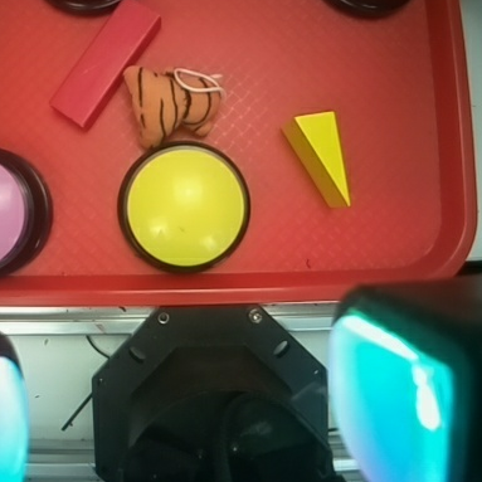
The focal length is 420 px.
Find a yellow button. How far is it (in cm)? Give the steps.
Location: (184, 207)
Edges: (120, 207), (248, 207)
Span in pixels = 248 - 120 = 128 px
True span: about 7.9 cm
Depth = focal length * true span / span in pixels = 420 * 7.9 / 128 = 25.9 cm
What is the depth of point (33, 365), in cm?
27.6
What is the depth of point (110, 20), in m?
0.27
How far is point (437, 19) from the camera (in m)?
0.29
